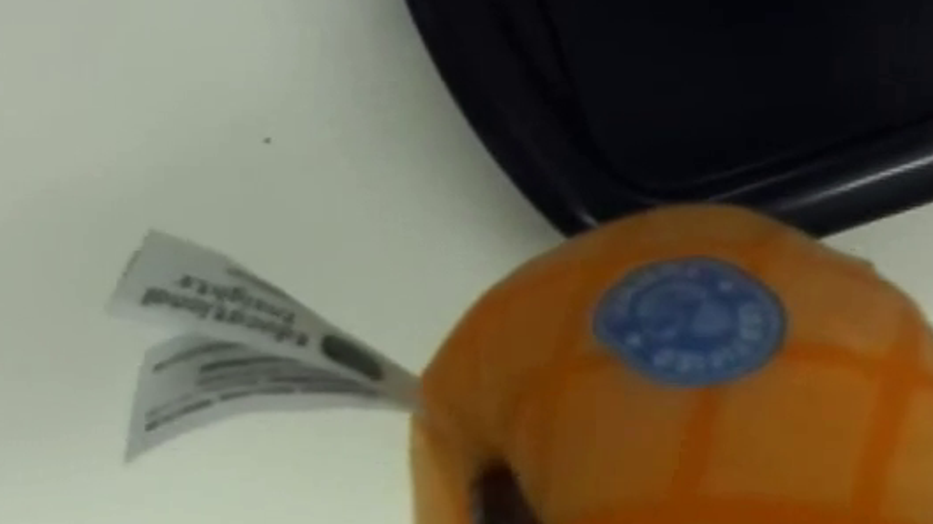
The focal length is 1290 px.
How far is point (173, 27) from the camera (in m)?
0.28
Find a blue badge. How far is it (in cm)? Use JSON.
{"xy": [688, 321], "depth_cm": 15.2}
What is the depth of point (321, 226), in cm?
28.1
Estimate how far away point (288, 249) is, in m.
0.28
